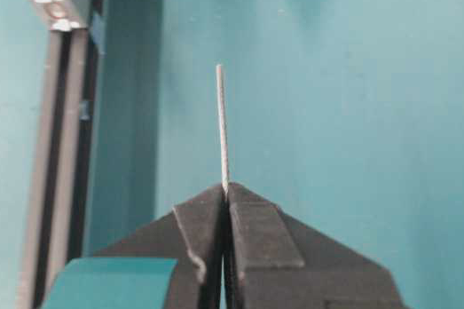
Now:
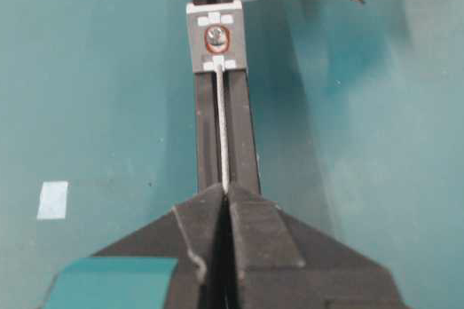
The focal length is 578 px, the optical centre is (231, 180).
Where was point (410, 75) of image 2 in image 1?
[248, 14]
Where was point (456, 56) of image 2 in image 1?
out of view
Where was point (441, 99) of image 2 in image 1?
[267, 38]
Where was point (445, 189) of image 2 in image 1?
[248, 118]
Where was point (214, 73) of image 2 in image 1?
[61, 31]
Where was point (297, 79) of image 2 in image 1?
[157, 16]
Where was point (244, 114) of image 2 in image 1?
[78, 68]
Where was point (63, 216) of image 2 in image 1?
out of view
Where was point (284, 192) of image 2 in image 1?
[129, 117]
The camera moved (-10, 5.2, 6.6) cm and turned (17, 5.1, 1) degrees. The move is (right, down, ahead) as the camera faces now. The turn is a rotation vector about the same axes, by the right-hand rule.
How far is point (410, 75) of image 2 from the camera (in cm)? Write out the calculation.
Match in image 1: (248, 14)
Lens distortion: small
With the camera's turn undone = (248, 14) rotated by (-17, -5.1, -1) degrees = (195, 190)
Disparity in x = 195 − 410 = -215 px
Pixels from centre = 195 − 231 = -36 px
Depth = (focal length × move right − pixels from centre × move ahead) ÷ disparity = (578 × (-10) − (-36) × 6.6) ÷ (-215) = (-5780 − (-237.6)) ÷ (-215) = -5542.4 ÷ (-215) = 25.8 cm
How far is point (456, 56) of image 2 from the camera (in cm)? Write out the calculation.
Match in image 1: out of view, so can't triangulate
Depth by eye ≈ 26.4 cm
